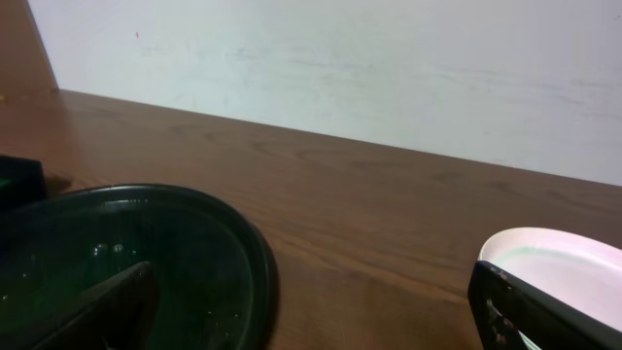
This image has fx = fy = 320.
distance from camera to pixel column 123, row 195: 0.402 m
distance from camera to the black tray located at column 243, row 243: 0.343 m
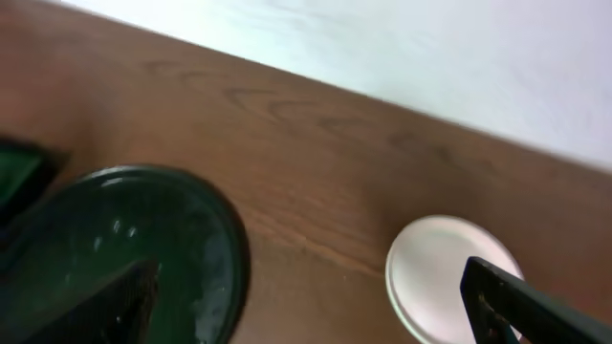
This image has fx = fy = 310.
distance from camera to the white wall located at column 430, row 57: 0.508 m
distance from camera to pixel column 466, row 129: 0.589 m
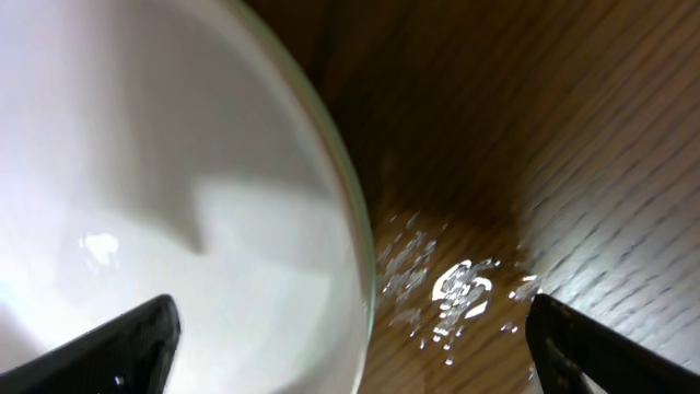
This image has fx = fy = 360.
distance from camera to pixel column 527, row 93: 0.087 m
distance from camera to the plates located at column 164, row 164: 0.121 m
